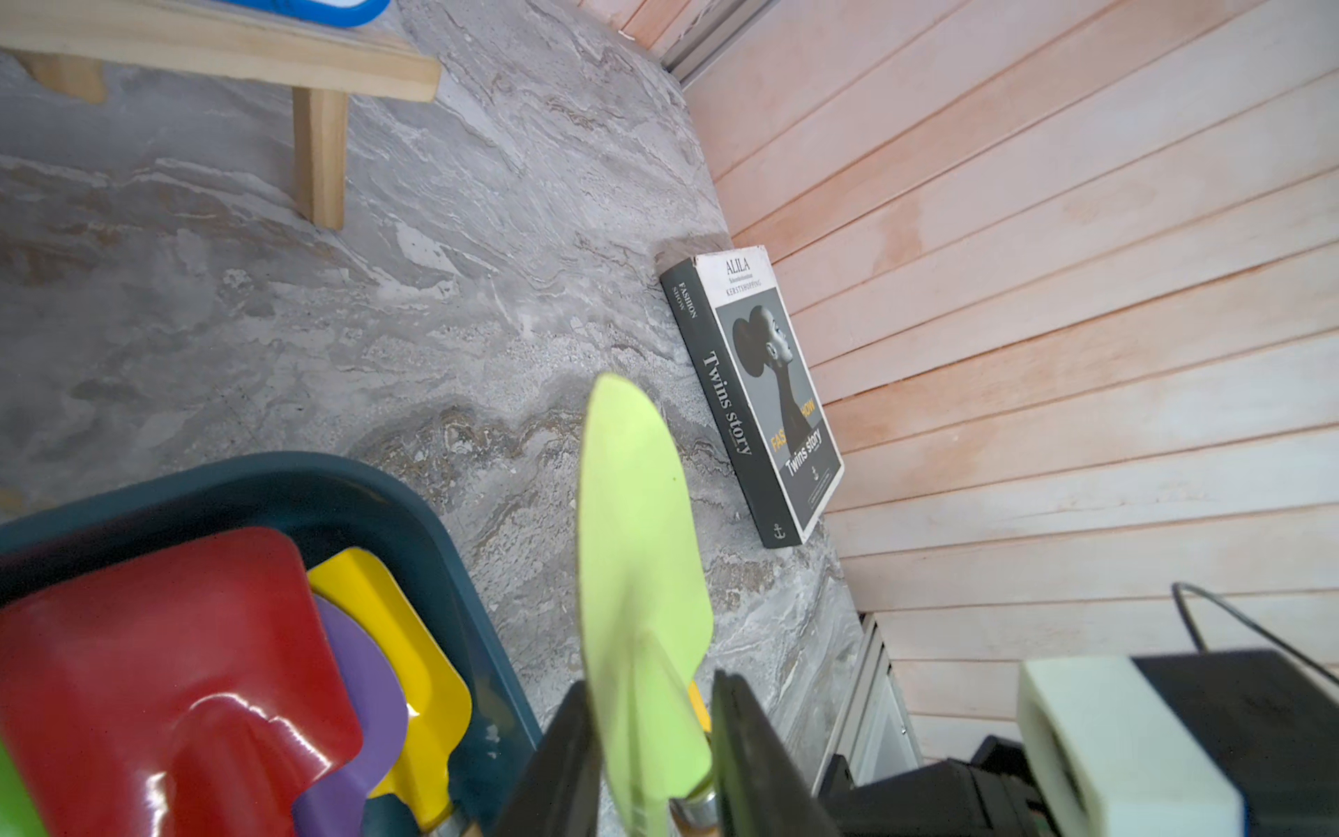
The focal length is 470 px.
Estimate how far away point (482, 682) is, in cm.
17.7
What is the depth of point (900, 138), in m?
0.508
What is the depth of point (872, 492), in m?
0.620
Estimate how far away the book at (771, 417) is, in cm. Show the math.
True span ≈ 26.7 cm
Edge pixels: (708, 254), (814, 525)
Span in pixels = sqrt((814 - 708)^2 + (525 - 254)^2) = 291 px
Distance = focal length * true span / span in pixels = 470 * 26.7 / 291 = 43.1 cm
